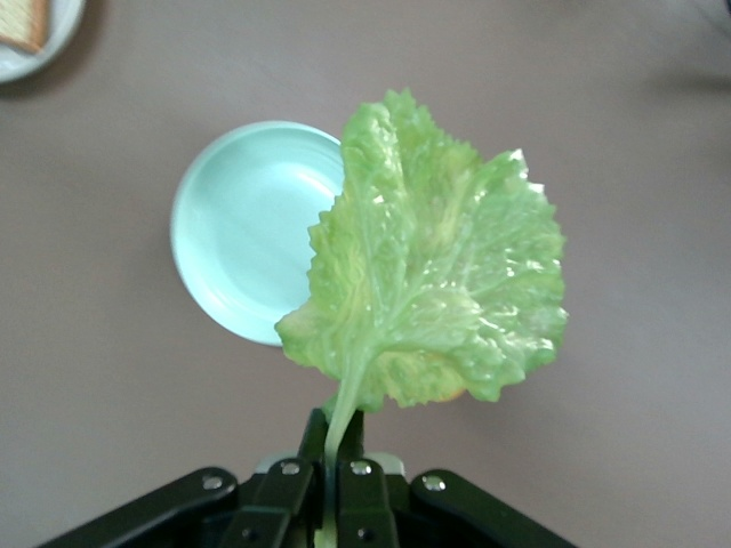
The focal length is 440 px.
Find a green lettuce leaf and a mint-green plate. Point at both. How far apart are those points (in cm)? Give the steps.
Green lettuce leaf: pixel (435, 274), depth ~ 15.2 cm
Mint-green plate: pixel (259, 185), depth ~ 41.3 cm
Difference in the image plane ~ 15.0 cm
Depth difference = 41.3 - 15.2 = 26.1 cm
Total distance = sqrt(difference in the image plane**2 + depth difference**2) = sqrt(15.0**2 + 26.1**2) = 30.1 cm
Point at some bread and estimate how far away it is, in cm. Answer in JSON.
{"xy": [18, 29], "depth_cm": 39.6}
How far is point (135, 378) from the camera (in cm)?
44.4
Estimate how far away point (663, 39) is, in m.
0.39
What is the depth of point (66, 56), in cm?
42.2
